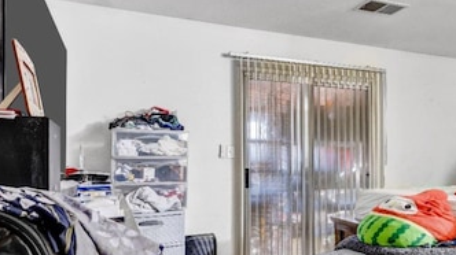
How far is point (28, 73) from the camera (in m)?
1.037
